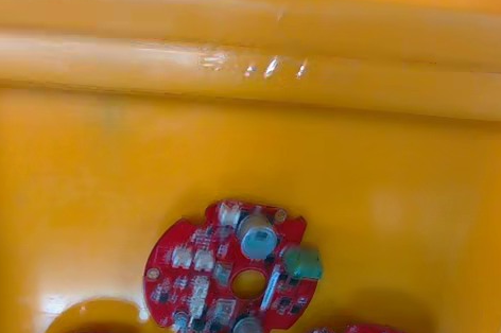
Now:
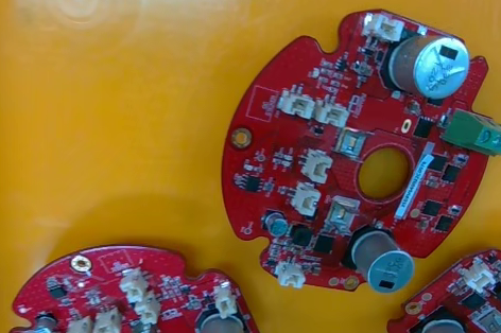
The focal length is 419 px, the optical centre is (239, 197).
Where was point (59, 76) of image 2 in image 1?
[42, 236]
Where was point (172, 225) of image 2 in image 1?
[120, 315]
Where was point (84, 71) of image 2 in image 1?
[57, 232]
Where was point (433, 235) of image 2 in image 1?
[290, 316]
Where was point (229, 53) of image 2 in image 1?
[144, 220]
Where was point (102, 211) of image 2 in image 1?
[75, 308]
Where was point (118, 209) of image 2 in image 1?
[85, 307]
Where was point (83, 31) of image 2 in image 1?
[54, 211]
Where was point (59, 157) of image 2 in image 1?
[46, 279]
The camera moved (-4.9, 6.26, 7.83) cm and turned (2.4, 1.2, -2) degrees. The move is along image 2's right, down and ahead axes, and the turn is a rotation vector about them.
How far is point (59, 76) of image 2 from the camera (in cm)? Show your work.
In image 1: (42, 236)
Lens distortion: small
Without the rotation = (42, 236) rotated by (-2.4, -1.2, 2) degrees = (29, 247)
Disparity in y = 247 - 76 = 171 px
Pixels from centre = 247 - 197 = 50 px
Depth = (focal length · move down - pixels from centre · move ahead) / disparity = (419 · 6.26 - 50 · 7.83) / 171 = (2622.94 - 391.5) / 171 = 2231.44 / 171 = 13.0 cm
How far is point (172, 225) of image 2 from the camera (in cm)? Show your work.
In image 1: (120, 315)
Lens distortion: small
Without the rotation = (120, 315) rotated by (-2.4, -1.2, 2) degrees = (104, 331)
Disparity in y = 331 - 225 = 106 px
Pixels from centre = 331 - 197 = 134 px
Depth = (focal length · move down - pixels from centre · move ahead) / disparity = (419 · 6.26 - 134 · 7.83) / 106 = (2622.94 - 1049.22) / 106 = 1573.72 / 106 = 14.8 cm
